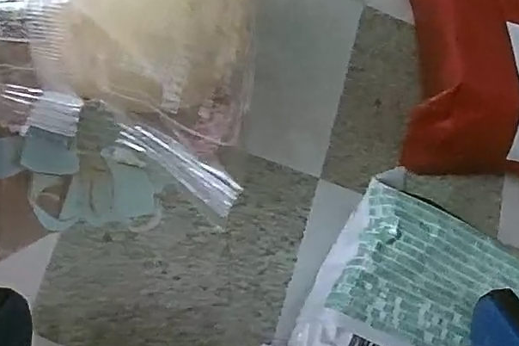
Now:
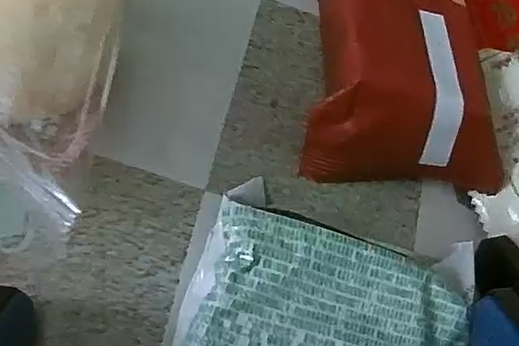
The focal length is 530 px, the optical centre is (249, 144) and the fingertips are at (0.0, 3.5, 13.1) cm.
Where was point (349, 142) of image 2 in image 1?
[447, 139]
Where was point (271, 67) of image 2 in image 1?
[374, 70]
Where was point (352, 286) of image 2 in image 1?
[472, 270]
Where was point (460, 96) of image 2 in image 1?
out of view
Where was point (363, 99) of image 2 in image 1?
[461, 100]
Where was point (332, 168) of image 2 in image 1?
[431, 161]
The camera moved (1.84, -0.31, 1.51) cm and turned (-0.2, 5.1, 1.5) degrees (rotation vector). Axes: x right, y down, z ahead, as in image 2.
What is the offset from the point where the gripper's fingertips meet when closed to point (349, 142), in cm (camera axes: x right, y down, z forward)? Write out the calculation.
In image 1: (447, 139)
Lens distortion: too large to triangulate
Estimated depth ~ 13.6 cm
Right of the camera = (x - centre x) * depth / focal length = (349 - 249) * 13.6 / 530 = 2.6 cm
Down from the camera = (y - centre y) * depth / focal length = (142 - 144) * 13.6 / 530 = -0.1 cm
Offset = (right, down, depth) - fingertips = (2.6, -0.1, 13.6) - (0.0, 3.5, 13.1) = (2.6, -3.6, 0.5) cm
Is that point where the fingertips would close? no
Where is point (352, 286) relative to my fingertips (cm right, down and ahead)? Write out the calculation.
In image 1: (472, 270)
Lens distortion: too large to triangulate
Estimated depth ~ 10.8 cm
Right of the camera = (x - centre x) * depth / focal length = (352 - 249) * 10.8 / 530 = 2.1 cm
Down from the camera = (y - centre y) * depth / focal length = (286 - 144) * 10.8 / 530 = 2.9 cm
Offset = (right, down, depth) - fingertips = (2.1, 2.9, 10.8) - (0.0, 3.5, 13.1) = (2.1, -0.6, -2.3) cm
Is that point where the fingertips would close? maybe
